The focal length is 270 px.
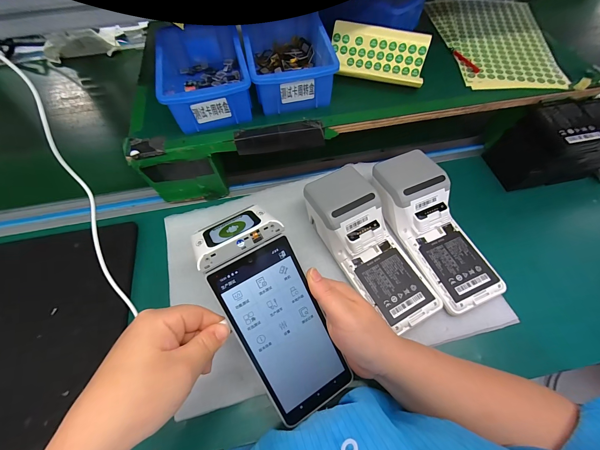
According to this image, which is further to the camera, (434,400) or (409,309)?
(409,309)

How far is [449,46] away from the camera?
39.1 centimetres

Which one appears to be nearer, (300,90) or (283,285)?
(283,285)

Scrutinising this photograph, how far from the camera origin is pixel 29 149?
0.691m

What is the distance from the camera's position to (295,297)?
250 millimetres

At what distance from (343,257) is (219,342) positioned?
17.4 cm

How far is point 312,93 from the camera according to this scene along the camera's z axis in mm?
315

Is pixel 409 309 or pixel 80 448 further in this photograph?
pixel 409 309

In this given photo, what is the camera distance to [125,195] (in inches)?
16.58

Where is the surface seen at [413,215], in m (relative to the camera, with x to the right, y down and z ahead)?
(0.140, -0.011, 0.333)

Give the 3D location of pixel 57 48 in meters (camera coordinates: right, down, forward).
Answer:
(-0.512, -0.373, 0.568)

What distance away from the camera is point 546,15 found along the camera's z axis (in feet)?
2.689

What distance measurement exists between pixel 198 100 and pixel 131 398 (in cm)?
26.4

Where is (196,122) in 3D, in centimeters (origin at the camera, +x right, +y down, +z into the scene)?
(-11.9, -11.7, 30.9)

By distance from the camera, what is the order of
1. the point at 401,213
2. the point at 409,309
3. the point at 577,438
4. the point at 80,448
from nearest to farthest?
the point at 80,448 < the point at 577,438 < the point at 409,309 < the point at 401,213

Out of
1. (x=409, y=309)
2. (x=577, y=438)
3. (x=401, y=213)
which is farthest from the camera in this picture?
(x=401, y=213)

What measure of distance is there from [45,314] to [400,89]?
52.0 centimetres

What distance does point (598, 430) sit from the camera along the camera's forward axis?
7.91 inches

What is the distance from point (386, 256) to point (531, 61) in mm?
336

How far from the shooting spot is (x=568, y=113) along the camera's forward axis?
13.08 inches

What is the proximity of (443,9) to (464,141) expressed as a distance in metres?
0.215

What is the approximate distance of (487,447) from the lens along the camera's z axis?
0.620 feet

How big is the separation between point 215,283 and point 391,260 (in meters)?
0.211
